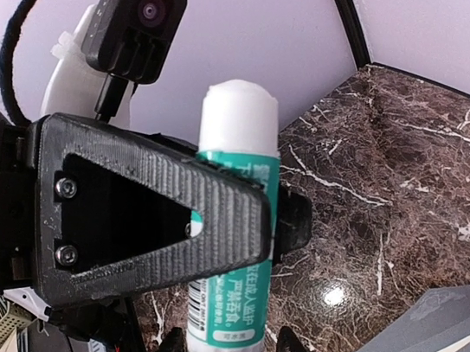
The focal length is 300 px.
Loading items starting from the right side of the image, is the envelope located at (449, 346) loaded before or after the small white cap located at (240, 110)?
(1) before
(2) after
=> (1)
To slide the small white cap located at (240, 110) away from the envelope, which way do I push it, left or right, from the camera's view?
(1) left
(2) right
=> (1)
In a camera coordinate system whose z axis points into the scene, would the envelope sit at a higher z than the small white cap located at (240, 110)?
(1) yes
(2) no
=> (1)
